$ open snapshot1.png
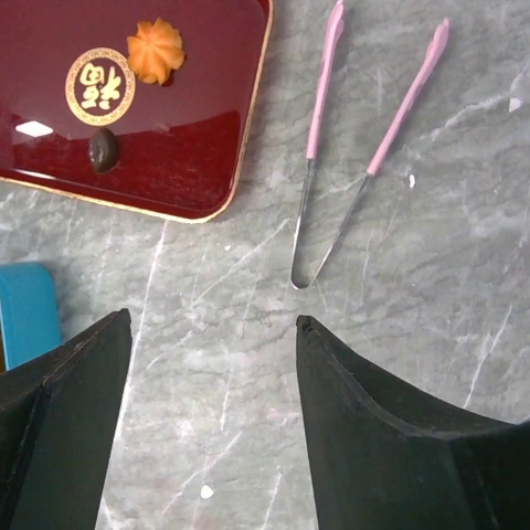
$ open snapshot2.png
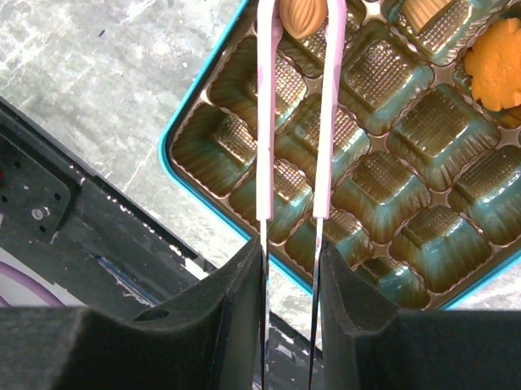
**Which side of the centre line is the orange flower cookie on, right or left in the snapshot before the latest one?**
left

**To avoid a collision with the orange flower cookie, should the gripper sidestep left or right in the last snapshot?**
left

